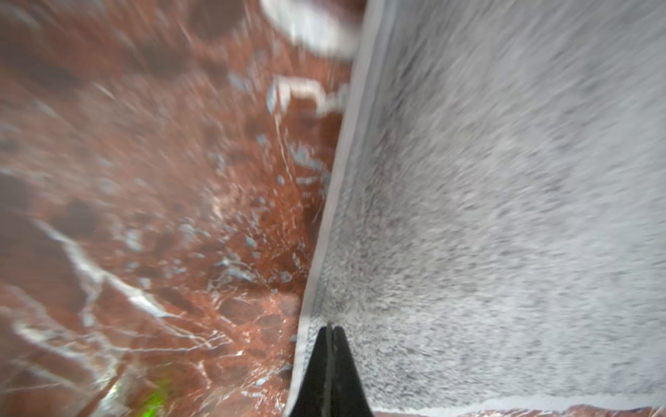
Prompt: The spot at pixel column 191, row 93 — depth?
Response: Somewhere near 74mm.

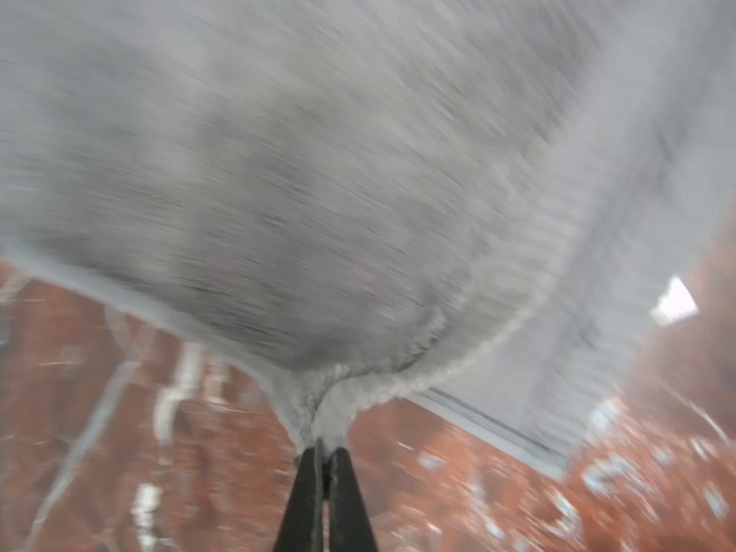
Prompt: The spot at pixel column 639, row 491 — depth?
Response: Somewhere near 138mm.

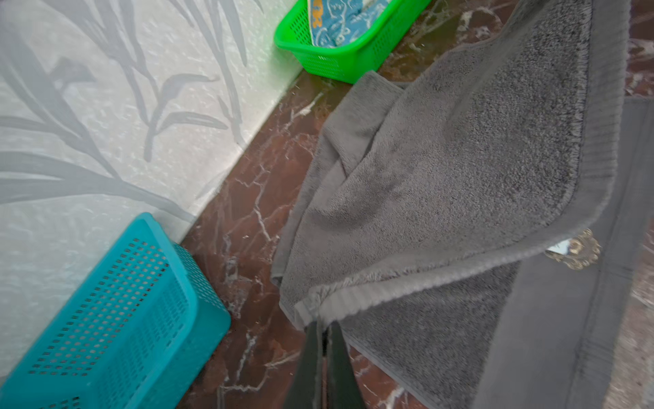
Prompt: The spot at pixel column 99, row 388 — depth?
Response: Somewhere near 412mm.

